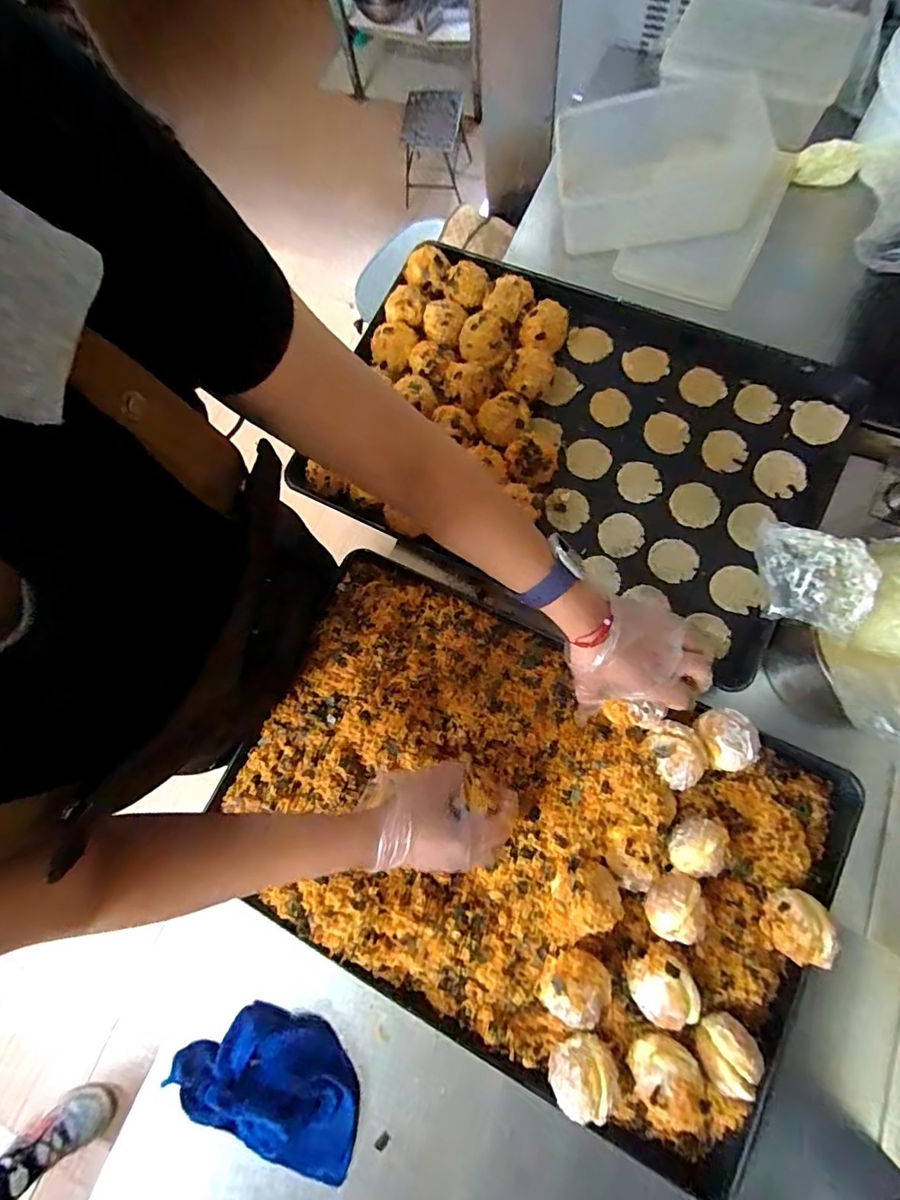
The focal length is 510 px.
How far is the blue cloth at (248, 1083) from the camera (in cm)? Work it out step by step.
Edges: (173, 1058), (356, 1138)
True size ≈ 19.5 cm
Apparent size = √((356 - 173)² + (1138 - 1058)²) = 200 px
Depth = focal length · true size / apparent size = 510 · 19.5 / 200 = 49.7 cm
